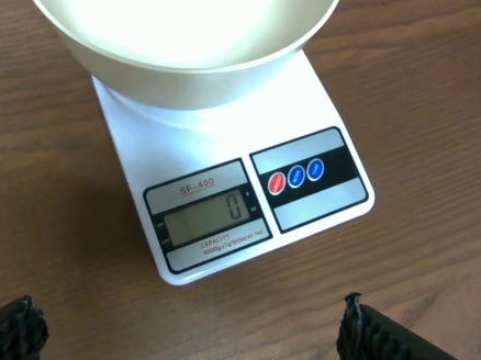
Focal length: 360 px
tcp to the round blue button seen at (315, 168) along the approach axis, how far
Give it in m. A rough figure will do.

0.15 m

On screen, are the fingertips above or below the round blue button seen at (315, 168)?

below

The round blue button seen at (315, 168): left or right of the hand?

right

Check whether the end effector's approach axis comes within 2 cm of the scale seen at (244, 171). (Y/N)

N

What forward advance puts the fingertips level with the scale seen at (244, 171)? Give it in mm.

143 mm

